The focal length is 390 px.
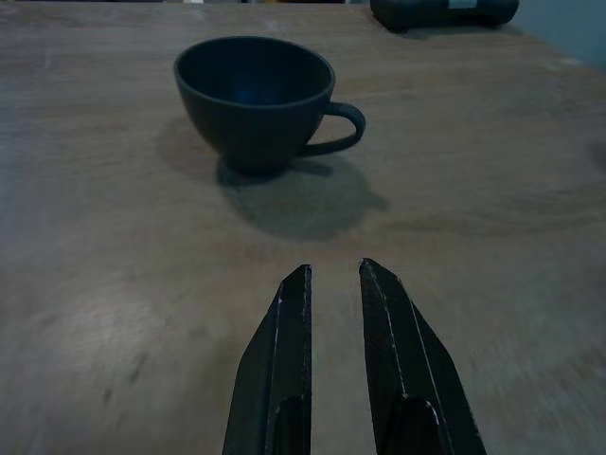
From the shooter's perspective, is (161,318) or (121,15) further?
(121,15)

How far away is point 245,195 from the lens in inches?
9.71

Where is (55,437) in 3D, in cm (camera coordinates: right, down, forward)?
(-9.2, 7.9, 14.1)

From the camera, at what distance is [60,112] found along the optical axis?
29.3 cm

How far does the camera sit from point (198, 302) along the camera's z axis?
18.8 cm

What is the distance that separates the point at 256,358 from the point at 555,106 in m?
0.431

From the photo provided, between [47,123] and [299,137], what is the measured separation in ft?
0.633

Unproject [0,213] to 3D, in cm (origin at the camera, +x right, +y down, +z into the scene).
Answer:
(-17.3, -0.6, 21.7)

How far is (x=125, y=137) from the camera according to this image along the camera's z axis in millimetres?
278

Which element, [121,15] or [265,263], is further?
[121,15]

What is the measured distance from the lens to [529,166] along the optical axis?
0.302 metres

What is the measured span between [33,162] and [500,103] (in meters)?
0.397

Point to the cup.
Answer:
[254, 100]

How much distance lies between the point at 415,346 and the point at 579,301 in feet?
0.635

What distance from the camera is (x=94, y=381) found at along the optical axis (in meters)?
0.156

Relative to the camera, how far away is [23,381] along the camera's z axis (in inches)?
6.06

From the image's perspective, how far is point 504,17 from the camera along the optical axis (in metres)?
0.522

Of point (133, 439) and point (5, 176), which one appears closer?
point (133, 439)
